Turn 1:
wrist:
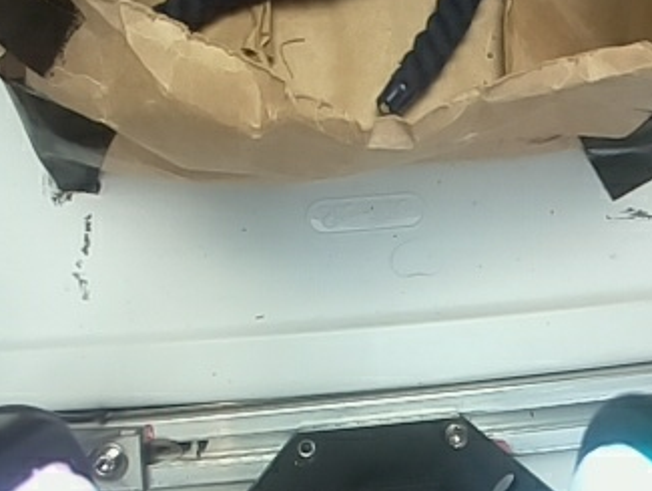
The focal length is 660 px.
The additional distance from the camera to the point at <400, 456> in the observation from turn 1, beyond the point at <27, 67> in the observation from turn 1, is 9 cm.
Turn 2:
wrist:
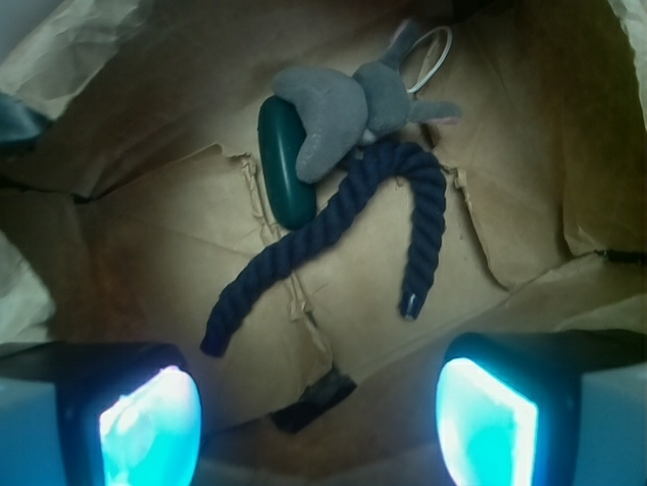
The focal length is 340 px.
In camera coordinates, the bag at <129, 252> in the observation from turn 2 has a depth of 18 cm.
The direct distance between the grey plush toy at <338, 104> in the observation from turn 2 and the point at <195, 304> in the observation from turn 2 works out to 13 cm.
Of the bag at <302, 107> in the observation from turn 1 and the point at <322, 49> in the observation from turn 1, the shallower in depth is the bag at <302, 107> in the observation from turn 1.
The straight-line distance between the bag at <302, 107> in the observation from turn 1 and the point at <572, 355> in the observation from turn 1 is 19 cm.
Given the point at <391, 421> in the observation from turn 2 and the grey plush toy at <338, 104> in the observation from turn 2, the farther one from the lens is the point at <391, 421> in the observation from turn 2.
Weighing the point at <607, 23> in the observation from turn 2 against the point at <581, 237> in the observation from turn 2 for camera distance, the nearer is the point at <607, 23> in the observation from turn 2.
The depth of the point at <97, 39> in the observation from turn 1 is 16 cm.
